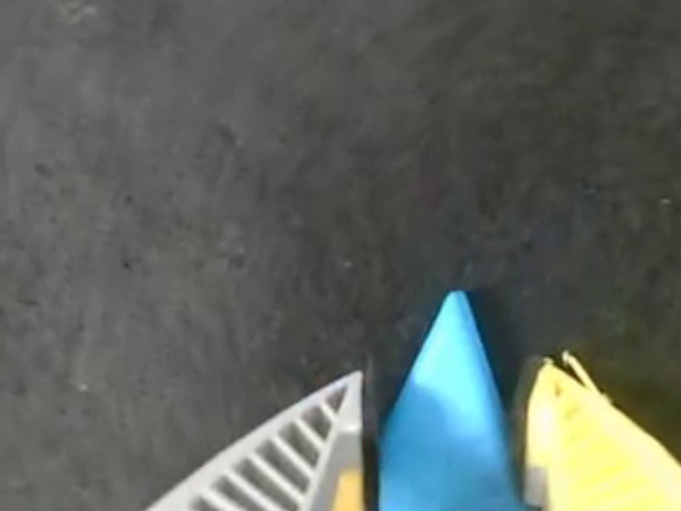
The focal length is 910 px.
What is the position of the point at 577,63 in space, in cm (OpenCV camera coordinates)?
(3.1, -2.5, 11.9)

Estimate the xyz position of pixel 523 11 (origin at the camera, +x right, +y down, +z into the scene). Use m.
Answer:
(0.024, -0.032, 0.120)

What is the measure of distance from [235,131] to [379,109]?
0.02m

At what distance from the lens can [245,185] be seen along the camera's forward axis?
0.12 m

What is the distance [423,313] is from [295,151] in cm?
2.8

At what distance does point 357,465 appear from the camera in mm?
108

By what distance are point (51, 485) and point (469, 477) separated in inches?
2.28

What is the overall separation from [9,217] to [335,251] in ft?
0.15

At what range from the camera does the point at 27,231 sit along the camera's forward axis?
0.13 meters

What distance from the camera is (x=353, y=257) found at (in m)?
0.12

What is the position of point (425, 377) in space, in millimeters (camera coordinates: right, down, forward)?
(11, 16, 119)

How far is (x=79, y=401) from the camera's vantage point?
12.9cm

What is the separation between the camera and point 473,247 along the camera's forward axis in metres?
0.12

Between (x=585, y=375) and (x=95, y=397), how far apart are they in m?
0.07

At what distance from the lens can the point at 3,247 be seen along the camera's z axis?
130 millimetres

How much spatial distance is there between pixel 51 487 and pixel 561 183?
0.267 ft

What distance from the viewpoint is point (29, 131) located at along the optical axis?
12.9 centimetres

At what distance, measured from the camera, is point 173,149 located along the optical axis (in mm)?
127
